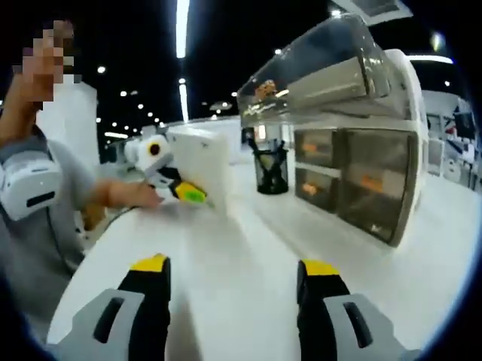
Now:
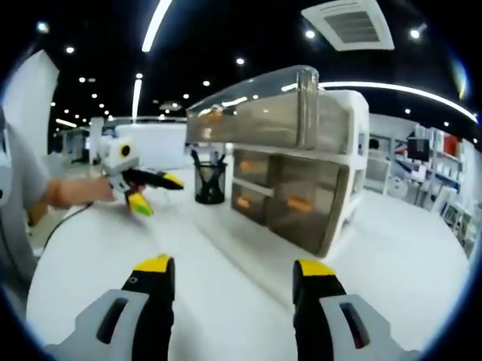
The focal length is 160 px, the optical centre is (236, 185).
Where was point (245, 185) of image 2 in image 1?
[309, 168]
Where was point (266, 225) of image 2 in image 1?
[335, 212]
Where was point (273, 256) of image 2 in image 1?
[342, 247]
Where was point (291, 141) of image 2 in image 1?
[360, 93]
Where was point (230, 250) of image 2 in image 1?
[297, 241]
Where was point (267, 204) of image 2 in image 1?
[335, 188]
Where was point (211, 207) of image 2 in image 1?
[274, 198]
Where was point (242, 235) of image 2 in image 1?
[309, 225]
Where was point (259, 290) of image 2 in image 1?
hidden
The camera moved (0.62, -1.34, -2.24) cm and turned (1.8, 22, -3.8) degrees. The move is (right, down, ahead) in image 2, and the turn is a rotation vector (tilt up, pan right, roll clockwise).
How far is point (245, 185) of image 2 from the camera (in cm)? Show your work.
In image 1: (309, 168)
Lens distortion: too large to triangulate
Estimated depth ≈ 30.2 cm
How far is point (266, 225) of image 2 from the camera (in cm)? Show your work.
In image 1: (335, 212)
Lens distortion: too large to triangulate
Estimated depth ≈ 26.6 cm
